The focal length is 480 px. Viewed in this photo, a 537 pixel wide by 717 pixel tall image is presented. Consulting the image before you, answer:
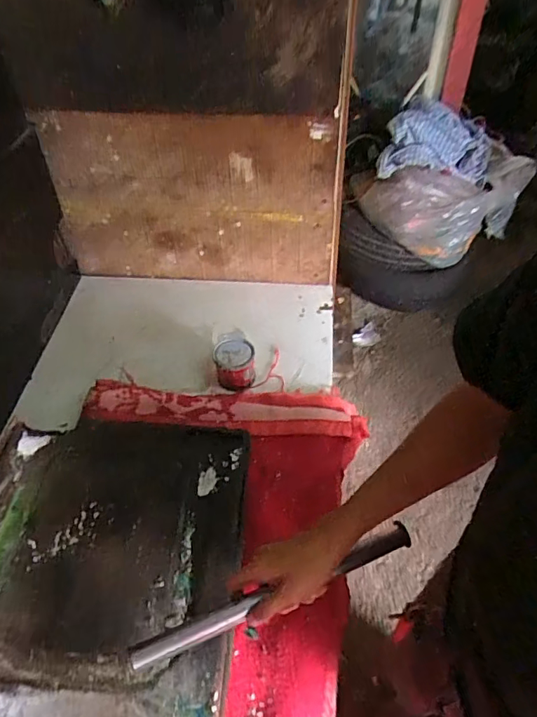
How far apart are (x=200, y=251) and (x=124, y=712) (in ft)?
2.51

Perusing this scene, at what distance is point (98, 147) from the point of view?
0.85 metres

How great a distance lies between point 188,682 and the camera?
1.727ft

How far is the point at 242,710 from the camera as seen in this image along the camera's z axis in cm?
56.2

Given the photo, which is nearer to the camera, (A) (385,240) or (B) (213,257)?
(B) (213,257)

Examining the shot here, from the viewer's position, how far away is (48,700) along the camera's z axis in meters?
0.52

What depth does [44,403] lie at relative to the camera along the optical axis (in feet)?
2.71

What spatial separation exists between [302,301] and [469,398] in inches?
21.00

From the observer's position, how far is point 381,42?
5.791 ft

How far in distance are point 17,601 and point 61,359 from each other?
41.4cm

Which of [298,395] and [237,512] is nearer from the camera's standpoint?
[237,512]

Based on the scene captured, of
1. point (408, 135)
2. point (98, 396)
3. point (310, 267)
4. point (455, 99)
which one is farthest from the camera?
point (455, 99)

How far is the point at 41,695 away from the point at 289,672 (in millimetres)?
279

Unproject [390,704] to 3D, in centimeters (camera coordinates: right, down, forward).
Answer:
(28.5, 81.2, 113.7)

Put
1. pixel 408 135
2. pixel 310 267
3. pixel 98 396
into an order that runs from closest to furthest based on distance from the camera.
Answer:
pixel 98 396 → pixel 310 267 → pixel 408 135

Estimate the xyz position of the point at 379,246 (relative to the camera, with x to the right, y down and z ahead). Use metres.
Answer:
(0.371, -0.373, 1.617)

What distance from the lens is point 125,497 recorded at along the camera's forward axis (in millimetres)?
661

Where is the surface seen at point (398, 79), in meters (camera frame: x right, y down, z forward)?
(0.479, -1.027, 1.786)

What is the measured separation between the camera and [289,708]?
0.56 m

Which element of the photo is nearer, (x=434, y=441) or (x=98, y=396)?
(x=434, y=441)

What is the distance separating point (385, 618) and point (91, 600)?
88.9 cm

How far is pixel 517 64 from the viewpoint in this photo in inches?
73.03

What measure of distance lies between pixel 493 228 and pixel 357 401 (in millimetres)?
746
